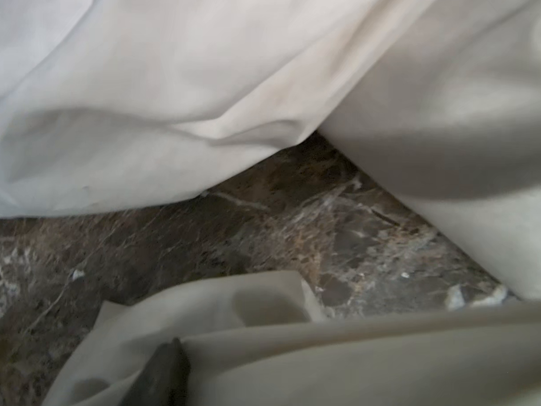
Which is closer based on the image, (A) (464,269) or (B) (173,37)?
(B) (173,37)

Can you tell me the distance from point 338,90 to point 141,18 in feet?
0.239

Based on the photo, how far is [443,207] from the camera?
14.3cm

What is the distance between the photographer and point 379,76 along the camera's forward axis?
0.394 ft

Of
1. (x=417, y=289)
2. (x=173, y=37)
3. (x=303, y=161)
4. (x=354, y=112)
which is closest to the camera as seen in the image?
(x=173, y=37)

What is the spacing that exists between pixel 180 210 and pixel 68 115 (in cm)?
10.3

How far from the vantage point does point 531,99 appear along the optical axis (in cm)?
9.9

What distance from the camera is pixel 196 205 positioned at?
7.48 inches

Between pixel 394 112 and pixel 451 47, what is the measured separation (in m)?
0.028

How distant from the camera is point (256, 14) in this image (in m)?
0.085

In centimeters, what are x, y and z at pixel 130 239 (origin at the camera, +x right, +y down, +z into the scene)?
(-9.2, 2.2, 18.7)

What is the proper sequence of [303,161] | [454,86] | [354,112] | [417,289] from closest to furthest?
[454,86] < [354,112] < [417,289] < [303,161]

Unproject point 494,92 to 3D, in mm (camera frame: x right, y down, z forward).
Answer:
(71, -33, 103)

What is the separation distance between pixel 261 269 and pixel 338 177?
0.231 feet

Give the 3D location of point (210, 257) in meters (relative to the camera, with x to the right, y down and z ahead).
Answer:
(-0.038, 0.031, 0.181)

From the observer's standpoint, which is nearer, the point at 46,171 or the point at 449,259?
the point at 46,171

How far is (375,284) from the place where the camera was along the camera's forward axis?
17.1 cm

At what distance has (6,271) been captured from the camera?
186 mm

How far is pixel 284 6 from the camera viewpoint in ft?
0.280

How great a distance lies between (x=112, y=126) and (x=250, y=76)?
2.19 inches

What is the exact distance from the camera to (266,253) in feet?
0.588
